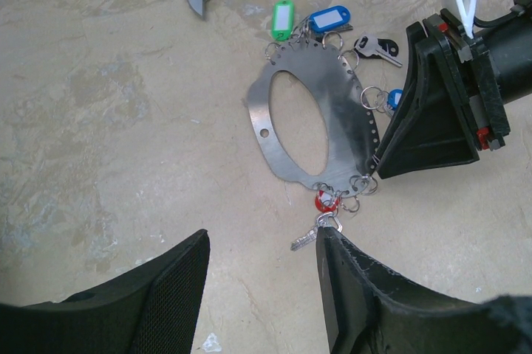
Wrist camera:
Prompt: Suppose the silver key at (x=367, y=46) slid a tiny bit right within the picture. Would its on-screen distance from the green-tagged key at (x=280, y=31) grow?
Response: Yes

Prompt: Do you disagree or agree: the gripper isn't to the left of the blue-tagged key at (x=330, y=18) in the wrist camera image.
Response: Disagree

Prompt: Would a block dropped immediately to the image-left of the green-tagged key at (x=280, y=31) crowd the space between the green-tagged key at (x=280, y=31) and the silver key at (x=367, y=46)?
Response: No

